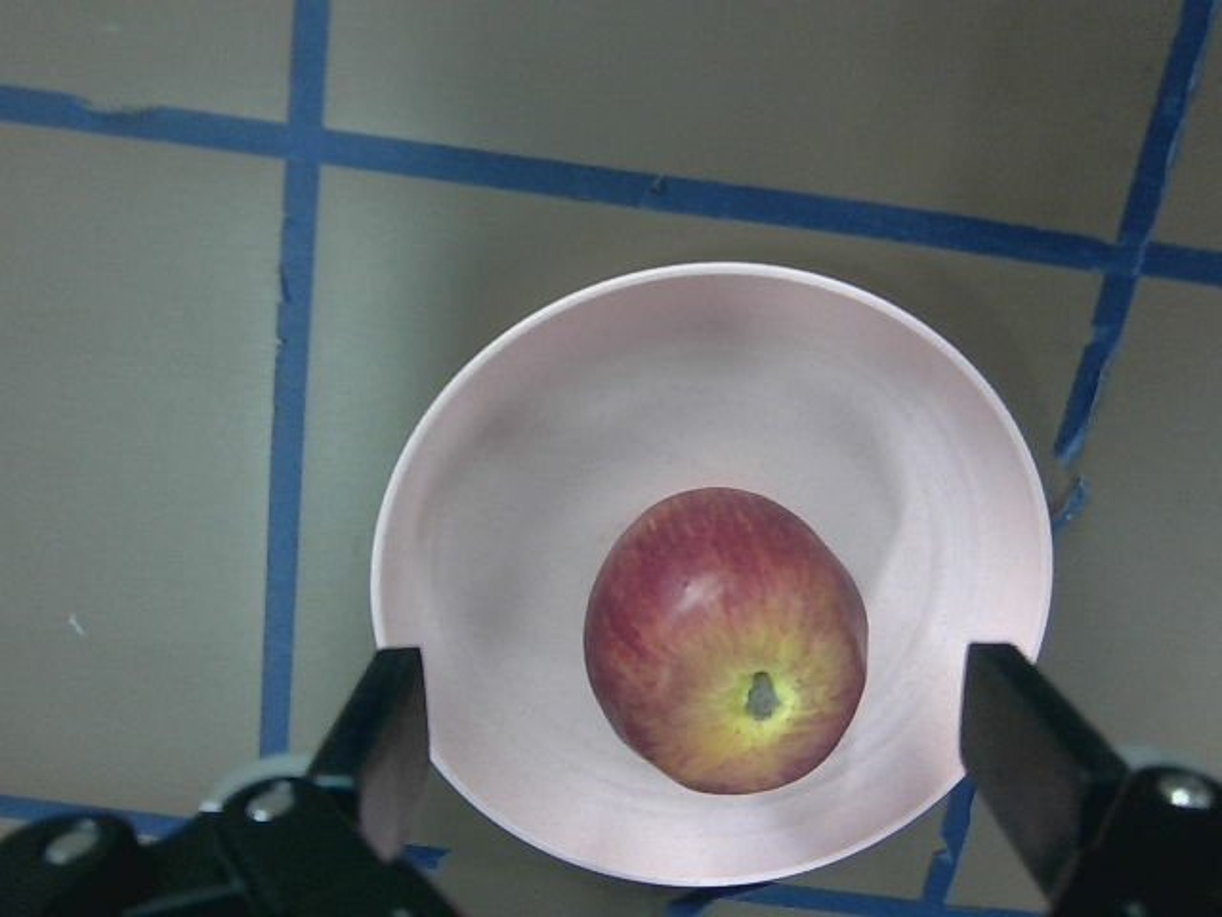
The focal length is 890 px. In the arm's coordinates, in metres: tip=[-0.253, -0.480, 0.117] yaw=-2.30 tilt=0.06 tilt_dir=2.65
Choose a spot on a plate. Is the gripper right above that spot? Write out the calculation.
Plate: at (778, 383)
Going straight down, the gripper lands at: (672, 530)
Offset right in the picture: about 0.033 m
Offset up in the picture: about 0.031 m
Picture right, in the arm's axes = (cos(yaw), sin(yaw)) = (cos(-2.30), sin(-2.30)) = (-0.666, -0.746)
Picture up, in the arm's axes = (-sin(yaw), cos(yaw)) = (0.746, -0.666)
Move = offset right * picture right + offset up * picture up = 0.033 * (-0.666, -0.746) + 0.031 * (0.746, -0.666) = (0.001, -0.045) m
Goal = tip + move = (-0.253, -0.480) + (0.001, -0.045) = (-0.252, -0.525) m
Distance to move = sqrt(0.001^2 + (-0.045)^2) = 0.045 m
Lined up (within 0.02 m)? 0.045 >= 0.02, so no
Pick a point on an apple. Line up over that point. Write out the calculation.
Apple: at (722, 612)
Going straight down, the gripper lands at: (672, 530)
Offset right in the picture: about 0.011 m
Offset up in the picture: about -0.012 m
Picture right, in the arm's axes = (cos(yaw), sin(yaw)) = (cos(-2.30), sin(-2.30)) = (-0.666, -0.746)
Picture up, in the arm's axes = (-sin(yaw), cos(yaw)) = (0.746, -0.666)
Move = offset right * picture right + offset up * picture up = 0.011 * (-0.666, -0.746) + (-0.012) * (0.746, -0.666) = (-0.016, 0.000) m
Goal = tip + move = (-0.253, -0.480) + (-0.016, 0.000) = (-0.269, -0.480) m
Distance to move = sqrt((-0.016)^2 + 0.000^2) = 0.016 m
Lined up already (within 0.02 m)? 0.016 < 0.02, so yes
